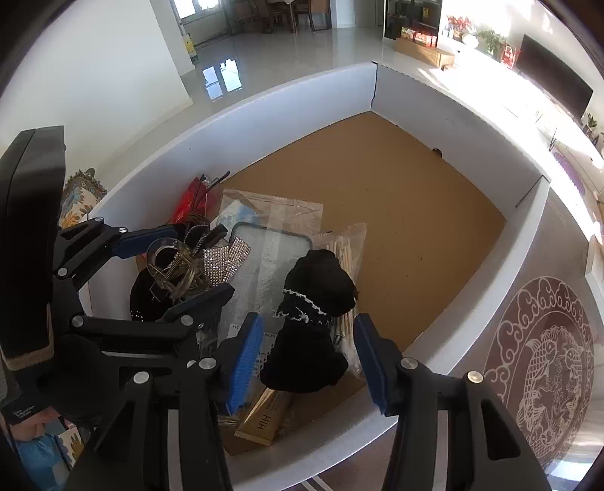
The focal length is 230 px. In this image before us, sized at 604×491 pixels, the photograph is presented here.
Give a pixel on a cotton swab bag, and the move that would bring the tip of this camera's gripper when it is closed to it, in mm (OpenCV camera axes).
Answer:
(345, 249), offset (34, -45, 79)

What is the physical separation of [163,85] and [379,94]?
181.0cm

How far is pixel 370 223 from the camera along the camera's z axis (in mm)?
249

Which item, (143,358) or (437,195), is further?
(437,195)

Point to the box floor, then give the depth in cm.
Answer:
[396, 196], 26.0 cm

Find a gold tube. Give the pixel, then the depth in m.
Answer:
(264,415), 0.147 m

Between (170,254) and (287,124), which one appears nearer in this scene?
(170,254)

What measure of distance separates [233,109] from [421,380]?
264mm

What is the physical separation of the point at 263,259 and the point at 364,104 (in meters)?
0.310

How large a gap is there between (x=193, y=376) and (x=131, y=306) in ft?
0.418

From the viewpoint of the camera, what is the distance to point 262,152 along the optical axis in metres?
0.271

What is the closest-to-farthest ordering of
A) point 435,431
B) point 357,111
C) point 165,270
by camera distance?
point 435,431
point 165,270
point 357,111

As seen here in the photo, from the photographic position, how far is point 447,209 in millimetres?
247

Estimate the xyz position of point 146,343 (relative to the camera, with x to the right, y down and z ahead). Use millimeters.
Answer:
(-72, 38, 82)

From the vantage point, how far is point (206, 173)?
0.236 m

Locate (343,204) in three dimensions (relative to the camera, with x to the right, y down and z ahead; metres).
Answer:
(0.043, -0.064, 0.262)

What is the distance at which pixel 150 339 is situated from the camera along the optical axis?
0.271 ft

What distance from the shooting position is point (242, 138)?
23.4 centimetres

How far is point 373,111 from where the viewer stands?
1.074 feet

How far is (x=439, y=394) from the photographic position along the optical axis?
2.42 inches
